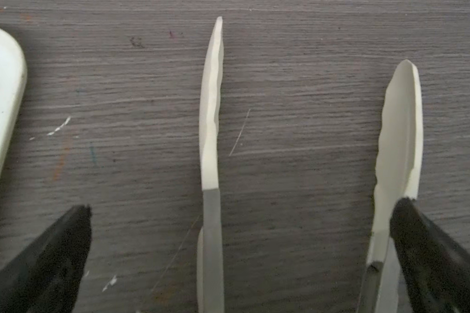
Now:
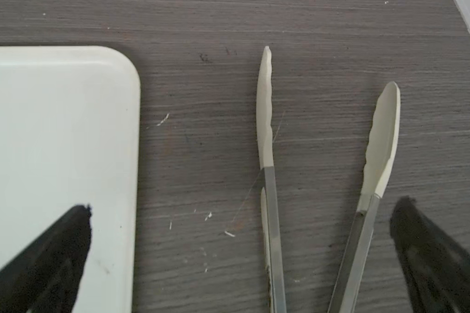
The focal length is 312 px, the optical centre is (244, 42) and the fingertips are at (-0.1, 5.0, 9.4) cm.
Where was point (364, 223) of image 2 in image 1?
[380, 284]
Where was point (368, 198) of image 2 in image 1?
[385, 240]
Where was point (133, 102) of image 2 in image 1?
[7, 98]
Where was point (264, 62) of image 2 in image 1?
[214, 35]
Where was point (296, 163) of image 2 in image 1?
[266, 186]
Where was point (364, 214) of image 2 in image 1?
[379, 267]
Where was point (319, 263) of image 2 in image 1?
out of view
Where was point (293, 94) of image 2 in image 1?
[264, 87]
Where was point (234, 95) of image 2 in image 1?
[174, 89]
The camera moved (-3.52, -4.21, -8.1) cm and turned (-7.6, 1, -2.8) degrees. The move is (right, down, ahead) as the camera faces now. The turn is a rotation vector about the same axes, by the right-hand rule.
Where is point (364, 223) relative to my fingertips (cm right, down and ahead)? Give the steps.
Same point in image 1: (380, 284)
Lens distortion: small, but non-square pixels can throw off triangulation
Depth by eye: about 21.5 cm
Right of the camera: about 8.3 cm
Down from the camera: about 11.7 cm
Offset = (right, down, depth) - fingertips = (8.3, 11.7, 21.5) - (-0.1, 5.0, 9.4) = (8.4, 6.7, 12.1) cm
Between the fingers? no
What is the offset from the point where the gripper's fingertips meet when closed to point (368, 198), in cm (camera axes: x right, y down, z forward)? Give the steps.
Same point in image 1: (385, 240)
Lens distortion: small
Without the rotation = (385, 240) rotated by (7.6, -1, 2.8) degrees = (361, 191)
Disparity in x = 361 - 368 = -7 px, too small to triangulate
Depth by eye: about 22.6 cm
Right of the camera: about 9.0 cm
Down from the camera: about 10.7 cm
Offset = (right, down, depth) - fingertips = (9.0, 10.7, 22.6) - (-0.1, 5.0, 9.4) = (9.1, 5.7, 13.2) cm
Between the fingers? no
